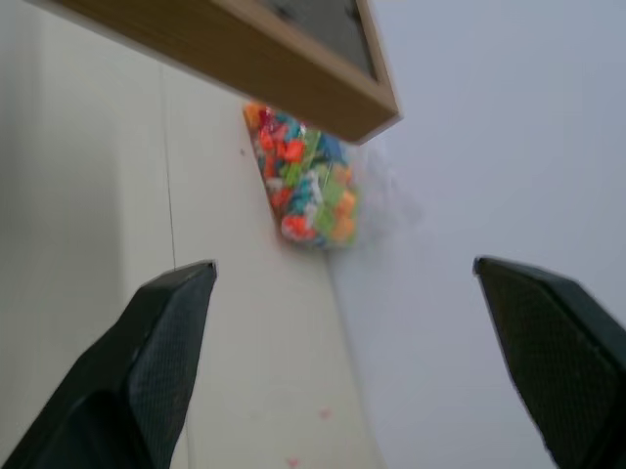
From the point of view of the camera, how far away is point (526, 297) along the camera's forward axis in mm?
80

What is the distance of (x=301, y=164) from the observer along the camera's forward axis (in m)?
0.509

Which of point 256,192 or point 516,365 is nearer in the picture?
point 516,365

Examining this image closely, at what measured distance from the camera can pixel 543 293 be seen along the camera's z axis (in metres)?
0.074

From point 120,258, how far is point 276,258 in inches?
9.27

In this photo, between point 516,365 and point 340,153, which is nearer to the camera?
point 516,365

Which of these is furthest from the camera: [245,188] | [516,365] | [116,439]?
[245,188]

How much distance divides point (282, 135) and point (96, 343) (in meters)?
0.479

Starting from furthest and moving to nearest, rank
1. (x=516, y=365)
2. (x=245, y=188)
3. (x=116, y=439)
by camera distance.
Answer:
(x=245, y=188), (x=516, y=365), (x=116, y=439)

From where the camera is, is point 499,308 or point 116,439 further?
point 499,308

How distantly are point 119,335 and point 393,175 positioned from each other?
0.537 m

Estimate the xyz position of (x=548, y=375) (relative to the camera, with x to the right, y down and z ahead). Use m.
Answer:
(0.046, 0.027, 0.072)

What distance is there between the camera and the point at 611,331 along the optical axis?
6.4 centimetres

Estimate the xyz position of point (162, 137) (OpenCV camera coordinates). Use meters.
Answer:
(-0.162, -0.108, 0.429)

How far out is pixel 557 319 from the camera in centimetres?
6.9

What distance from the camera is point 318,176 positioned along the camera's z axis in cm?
50.6

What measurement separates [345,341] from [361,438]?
0.133 meters

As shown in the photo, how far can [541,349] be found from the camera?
2.90 inches

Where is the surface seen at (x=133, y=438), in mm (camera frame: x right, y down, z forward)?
(-28, 32, 60)

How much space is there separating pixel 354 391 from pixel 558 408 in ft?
1.753

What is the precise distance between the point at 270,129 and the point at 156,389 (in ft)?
1.615

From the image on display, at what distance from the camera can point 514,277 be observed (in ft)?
0.280

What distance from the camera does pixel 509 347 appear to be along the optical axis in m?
0.088
